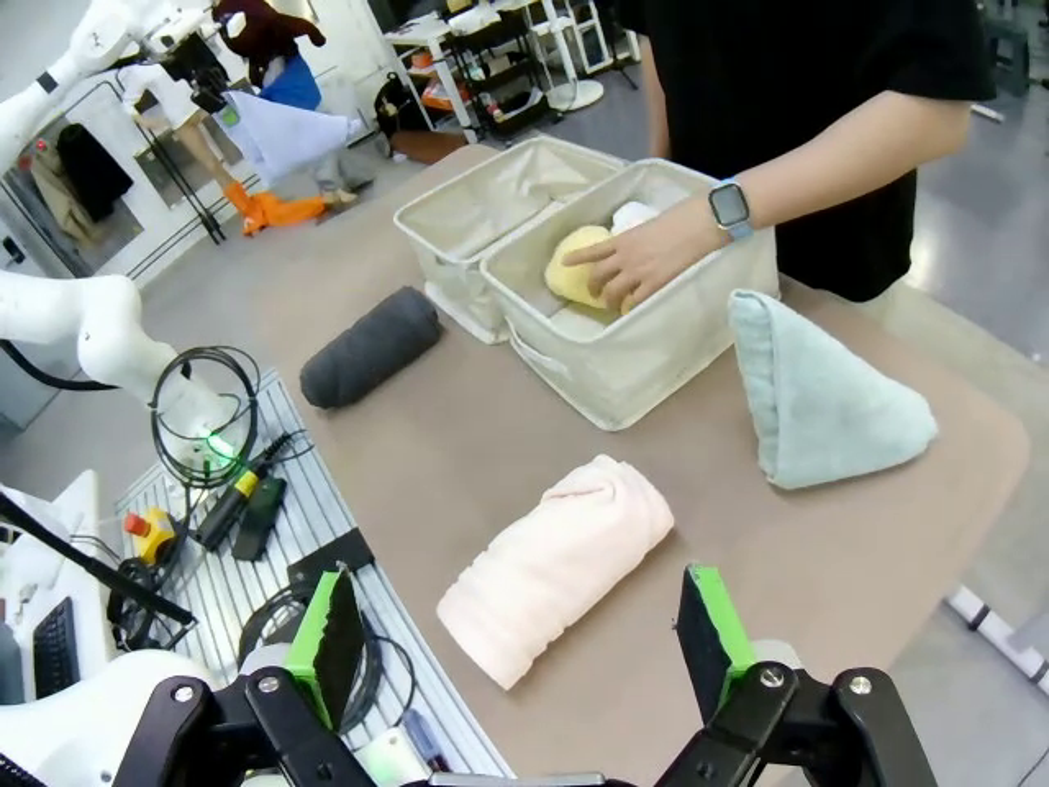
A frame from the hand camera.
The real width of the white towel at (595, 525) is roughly 0.10 metres.
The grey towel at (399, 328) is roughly 0.08 metres across.
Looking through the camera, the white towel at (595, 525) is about 0.48 metres away.
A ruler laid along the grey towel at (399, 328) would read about 0.21 metres.
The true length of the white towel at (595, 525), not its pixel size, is 0.22 metres.
